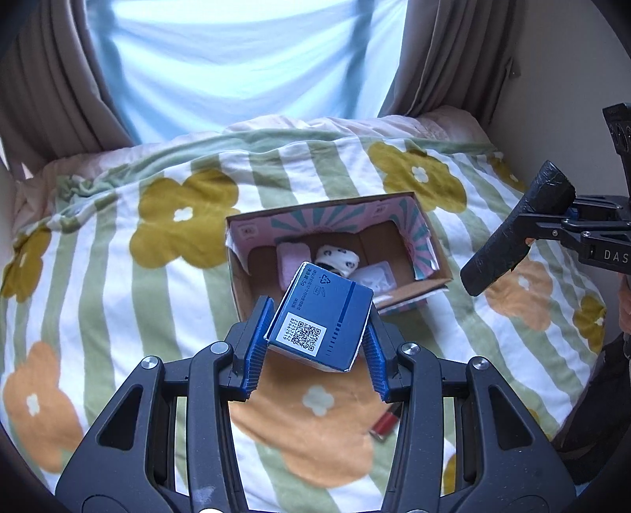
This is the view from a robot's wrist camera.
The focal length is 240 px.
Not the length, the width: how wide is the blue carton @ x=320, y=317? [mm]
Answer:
35 mm
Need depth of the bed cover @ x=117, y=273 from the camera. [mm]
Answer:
346 mm
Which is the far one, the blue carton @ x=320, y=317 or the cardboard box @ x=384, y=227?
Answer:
the cardboard box
